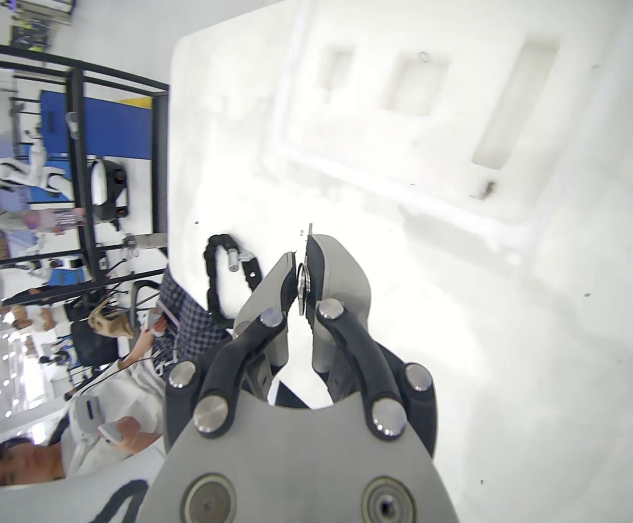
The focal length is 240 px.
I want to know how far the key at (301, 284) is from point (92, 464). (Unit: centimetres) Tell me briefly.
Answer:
The key at (301, 284) and point (92, 464) are 97.4 cm apart.
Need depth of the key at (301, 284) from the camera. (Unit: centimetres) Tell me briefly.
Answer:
The camera sees the key at (301, 284) at a depth of 10.9 cm.
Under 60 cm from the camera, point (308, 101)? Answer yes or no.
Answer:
yes
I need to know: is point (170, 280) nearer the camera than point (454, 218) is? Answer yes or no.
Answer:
no
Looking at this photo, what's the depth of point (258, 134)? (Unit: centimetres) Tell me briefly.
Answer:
Along the camera's viewing axis, point (258, 134) is 38.3 cm out.
